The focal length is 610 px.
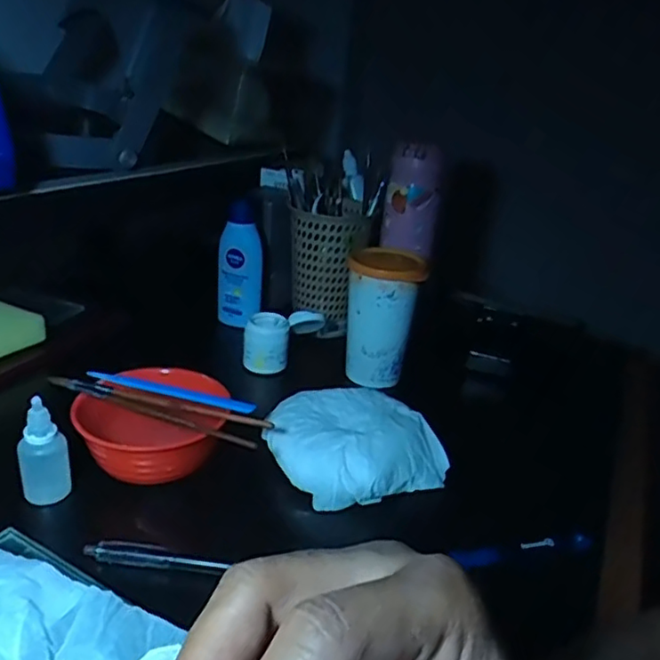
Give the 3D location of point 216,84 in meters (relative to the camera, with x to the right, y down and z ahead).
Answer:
(-0.147, -0.317, 0.794)

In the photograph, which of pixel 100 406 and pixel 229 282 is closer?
pixel 100 406

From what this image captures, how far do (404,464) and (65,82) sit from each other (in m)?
0.522

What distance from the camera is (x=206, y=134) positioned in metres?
0.752

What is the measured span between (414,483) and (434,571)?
11.57 inches

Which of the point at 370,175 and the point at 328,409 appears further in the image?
the point at 370,175

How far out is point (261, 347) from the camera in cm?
60.2

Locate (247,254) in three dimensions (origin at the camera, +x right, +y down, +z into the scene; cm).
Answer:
(-9.0, -8.2, 67.2)

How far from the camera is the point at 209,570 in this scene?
377 mm

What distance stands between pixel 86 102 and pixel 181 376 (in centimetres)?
35.4

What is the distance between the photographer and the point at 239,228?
0.659m

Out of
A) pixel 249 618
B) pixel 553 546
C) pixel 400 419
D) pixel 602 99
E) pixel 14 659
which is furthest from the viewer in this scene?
pixel 400 419

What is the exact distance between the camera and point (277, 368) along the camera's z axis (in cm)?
61.0

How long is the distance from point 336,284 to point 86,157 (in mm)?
276

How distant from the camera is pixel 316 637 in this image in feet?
0.477

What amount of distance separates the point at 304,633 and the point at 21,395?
0.493 metres

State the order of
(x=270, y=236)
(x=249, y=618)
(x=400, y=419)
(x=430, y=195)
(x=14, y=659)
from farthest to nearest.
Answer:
(x=270, y=236) → (x=430, y=195) → (x=400, y=419) → (x=14, y=659) → (x=249, y=618)

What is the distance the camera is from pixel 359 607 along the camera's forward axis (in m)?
0.153

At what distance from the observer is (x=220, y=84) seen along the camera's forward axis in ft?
2.587

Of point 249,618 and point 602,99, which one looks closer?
point 249,618

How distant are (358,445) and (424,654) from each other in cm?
28.2

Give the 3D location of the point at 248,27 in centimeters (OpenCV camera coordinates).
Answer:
(-9.8, -36.4, 73.9)

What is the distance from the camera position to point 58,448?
1.377 feet
